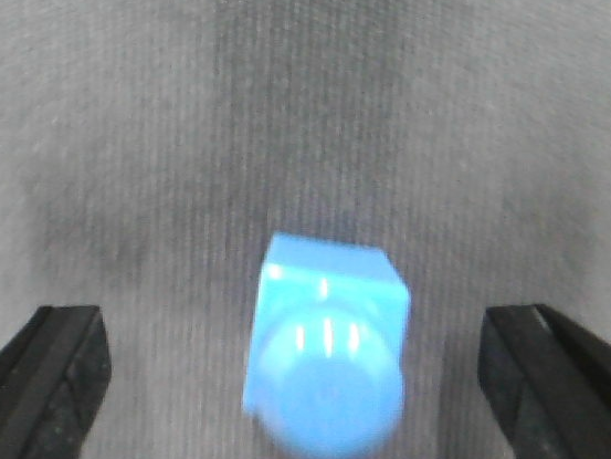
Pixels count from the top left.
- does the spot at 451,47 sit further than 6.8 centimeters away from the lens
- yes
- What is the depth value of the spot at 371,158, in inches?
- 5.6 inches
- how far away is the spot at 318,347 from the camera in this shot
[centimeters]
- 9.5 centimeters
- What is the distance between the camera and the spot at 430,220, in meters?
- 0.145 meters
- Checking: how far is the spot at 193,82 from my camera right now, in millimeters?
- 138 millimeters
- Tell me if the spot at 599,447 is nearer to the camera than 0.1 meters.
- yes
